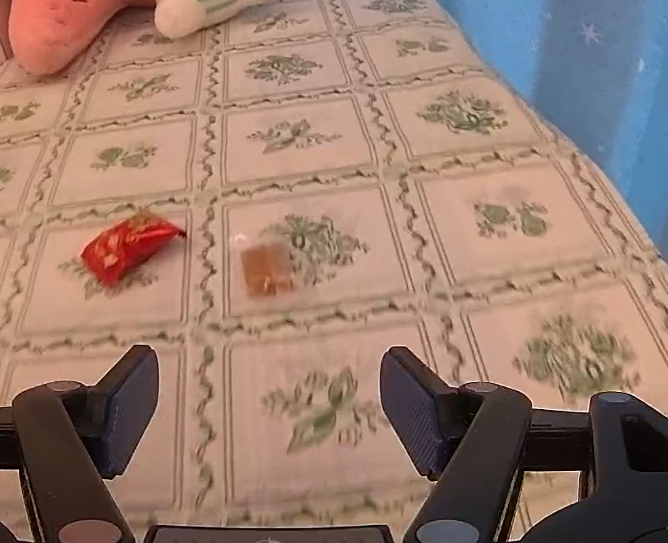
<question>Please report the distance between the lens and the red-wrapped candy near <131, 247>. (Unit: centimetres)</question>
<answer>27.7</answer>
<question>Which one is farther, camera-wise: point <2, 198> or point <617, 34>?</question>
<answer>point <617, 34></answer>
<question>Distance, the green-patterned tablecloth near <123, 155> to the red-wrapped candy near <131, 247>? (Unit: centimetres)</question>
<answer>9.1</answer>
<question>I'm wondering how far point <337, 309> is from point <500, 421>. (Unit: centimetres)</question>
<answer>17.8</answer>
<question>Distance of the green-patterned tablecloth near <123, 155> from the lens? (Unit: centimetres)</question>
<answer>34.2</answer>
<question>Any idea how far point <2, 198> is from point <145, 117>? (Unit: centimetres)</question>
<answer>10.6</answer>
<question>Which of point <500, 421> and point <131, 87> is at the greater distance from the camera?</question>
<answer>point <131, 87></answer>
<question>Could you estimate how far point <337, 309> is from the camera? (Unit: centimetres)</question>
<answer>26.3</answer>
